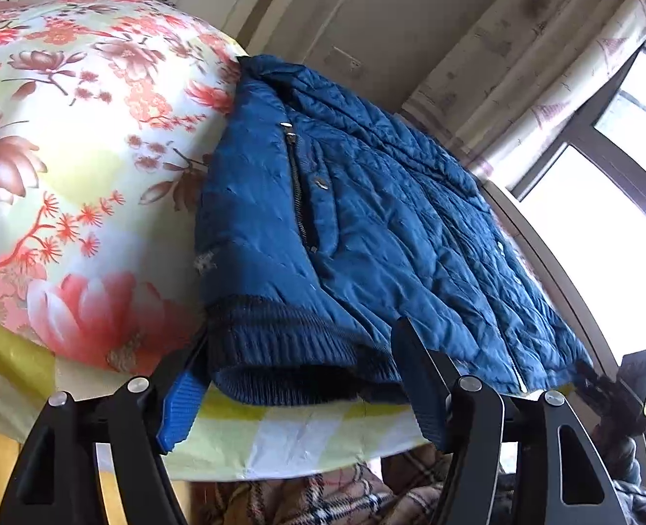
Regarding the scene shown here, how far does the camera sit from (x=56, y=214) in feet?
0.35

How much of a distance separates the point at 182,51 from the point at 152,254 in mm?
330

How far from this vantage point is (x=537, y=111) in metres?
0.64

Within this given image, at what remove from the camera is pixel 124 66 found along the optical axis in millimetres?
182

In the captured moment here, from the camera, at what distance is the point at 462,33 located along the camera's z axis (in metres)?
1.01

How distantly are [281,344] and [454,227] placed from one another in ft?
1.09

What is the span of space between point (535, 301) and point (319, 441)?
14.90 inches

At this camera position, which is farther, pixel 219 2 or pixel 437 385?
pixel 219 2

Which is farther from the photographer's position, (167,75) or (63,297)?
(167,75)

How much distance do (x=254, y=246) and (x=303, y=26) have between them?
1304 mm

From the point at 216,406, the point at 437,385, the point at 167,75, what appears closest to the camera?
the point at 437,385

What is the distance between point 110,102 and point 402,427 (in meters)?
0.34

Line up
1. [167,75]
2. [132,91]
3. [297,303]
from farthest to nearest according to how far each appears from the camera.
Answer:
[167,75]
[132,91]
[297,303]

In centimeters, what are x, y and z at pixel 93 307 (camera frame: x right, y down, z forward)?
(-10.0, 2.1, 10.4)

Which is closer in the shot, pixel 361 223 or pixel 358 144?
pixel 361 223

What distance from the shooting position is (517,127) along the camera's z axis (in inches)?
27.26

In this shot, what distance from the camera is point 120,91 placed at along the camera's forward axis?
0.17m

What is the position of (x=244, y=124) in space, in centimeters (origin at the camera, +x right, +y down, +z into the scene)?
(-7.0, -12.2, 24.4)

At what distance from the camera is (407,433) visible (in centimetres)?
21.4

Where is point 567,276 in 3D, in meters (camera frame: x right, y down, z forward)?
(0.607, 0.043, 0.569)

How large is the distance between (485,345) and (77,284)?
0.25 metres

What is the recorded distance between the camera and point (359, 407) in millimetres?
187

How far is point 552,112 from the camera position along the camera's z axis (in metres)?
0.62
